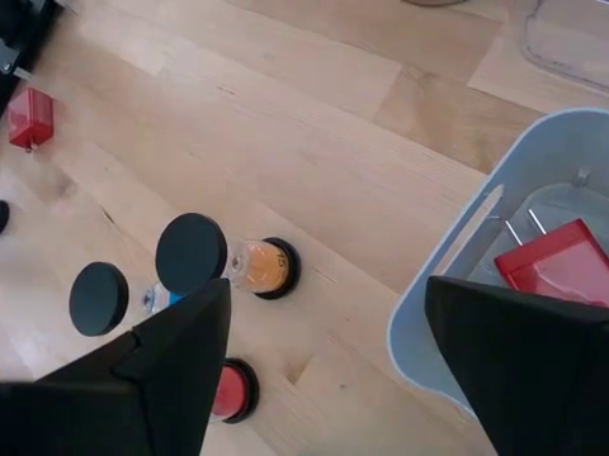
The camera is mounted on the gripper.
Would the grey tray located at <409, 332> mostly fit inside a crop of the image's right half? Yes.
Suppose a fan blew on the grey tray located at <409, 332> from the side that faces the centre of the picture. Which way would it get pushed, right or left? Right.
